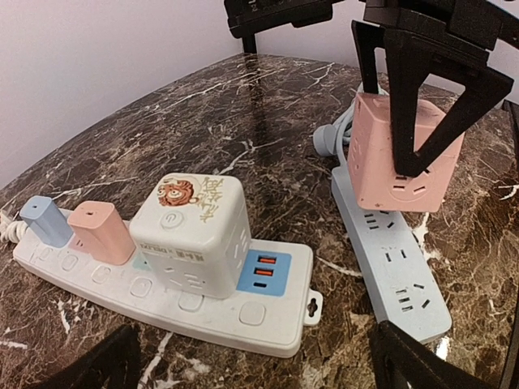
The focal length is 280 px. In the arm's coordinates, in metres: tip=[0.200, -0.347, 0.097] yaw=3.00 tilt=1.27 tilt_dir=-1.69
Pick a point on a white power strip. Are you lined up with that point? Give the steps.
White power strip: at (406, 297)
Going straight down, the gripper lands at: (272, 383)
Gap right in the image ≈ 0.092 m
Gap up in the image ≈ 0.037 m
Image right, in the arm's axes = (cos(yaw), sin(yaw)) = (cos(3.00), sin(3.00)) = (-0.990, 0.141)
Image up, in the arm's axes = (-sin(yaw), cos(yaw)) = (-0.141, -0.990)
Move = gap right · image right + gap up · image up = 0.092 · (-0.990, 0.141) + 0.037 · (-0.141, -0.990) = (-0.096, -0.024) m
Goal = tip + move = (0.200, -0.347) + (-0.096, -0.024) = (0.104, -0.371) m
Length of the move = √((-0.096)² + (-0.024)²) = 0.099 m
Lined up (within 0.02 m)? 0.099 ≥ 0.02, so no
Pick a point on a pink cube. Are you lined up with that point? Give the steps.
Pink cube: at (381, 190)
Going straight down, the gripper lands at: (272, 383)
Gap right in the image ≈ 0.074 m
Gap up in the image ≈ 0.082 m
Image right, in the arm's axes = (cos(yaw), sin(yaw)) = (cos(3.00), sin(3.00)) = (-0.990, 0.141)
Image up, in the arm's axes = (-sin(yaw), cos(yaw)) = (-0.141, -0.990)
Move = gap right · image right + gap up · image up = 0.074 · (-0.990, 0.141) + 0.082 · (-0.141, -0.990) = (-0.085, -0.071) m
Goal = tip + move = (0.200, -0.347) + (-0.085, -0.071) = (0.115, -0.418) m
Length of the move = √((-0.085)² + (-0.071)²) = 0.111 m
Lined up (within 0.02 m)? 0.111 ≥ 0.02, so no
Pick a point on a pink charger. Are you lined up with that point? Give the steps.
Pink charger: at (96, 222)
Going straight down, the gripper lands at: (272, 383)
Gap right in the image ≈ -0.114 m
Gap up in the image ≈ 0.086 m
Image right, in the arm's axes = (cos(yaw), sin(yaw)) = (cos(3.00), sin(3.00)) = (-0.990, 0.141)
Image up, in the arm's axes = (-sin(yaw), cos(yaw)) = (-0.141, -0.990)
Move = gap right · image right + gap up · image up = -0.114 · (-0.990, 0.141) + 0.086 · (-0.141, -0.990) = (0.101, -0.101) m
Goal = tip + move = (0.200, -0.347) + (0.101, -0.101) = (0.301, -0.448) m
Length of the move = √(0.101² + (-0.101)²) = 0.143 m
Lined up (within 0.02 m)? 0.143 ≥ 0.02, so no
